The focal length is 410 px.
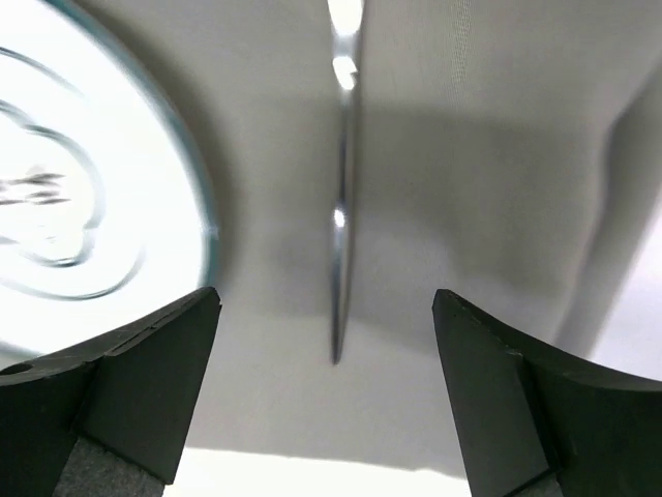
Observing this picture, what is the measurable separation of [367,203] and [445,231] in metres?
0.03

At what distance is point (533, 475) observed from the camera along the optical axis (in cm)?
7.4

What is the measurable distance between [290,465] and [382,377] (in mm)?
116

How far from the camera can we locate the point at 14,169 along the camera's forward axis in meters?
0.17

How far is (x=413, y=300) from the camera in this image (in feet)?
0.59

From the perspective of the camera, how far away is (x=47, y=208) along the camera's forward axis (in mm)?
178

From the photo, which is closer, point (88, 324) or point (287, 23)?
point (287, 23)

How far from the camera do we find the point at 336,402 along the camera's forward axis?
0.709 ft

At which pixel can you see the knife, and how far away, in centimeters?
[340,269], 17.7 centimeters

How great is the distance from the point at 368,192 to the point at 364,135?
0.02 meters

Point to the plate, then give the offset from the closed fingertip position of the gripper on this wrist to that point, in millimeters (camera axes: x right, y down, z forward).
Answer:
(84, 207), offset (-106, -36, 27)

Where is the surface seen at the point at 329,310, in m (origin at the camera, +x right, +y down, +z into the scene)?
(-0.005, 0.030, 0.189)

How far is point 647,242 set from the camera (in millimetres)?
164

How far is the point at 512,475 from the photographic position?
0.08 m

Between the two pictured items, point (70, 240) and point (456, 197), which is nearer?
point (456, 197)

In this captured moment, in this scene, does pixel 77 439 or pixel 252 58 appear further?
pixel 252 58

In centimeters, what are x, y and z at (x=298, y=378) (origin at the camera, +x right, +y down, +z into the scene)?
(-2.2, 6.9, 21.2)

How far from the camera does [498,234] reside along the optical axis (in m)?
0.16

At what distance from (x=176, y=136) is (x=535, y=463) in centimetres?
14.3
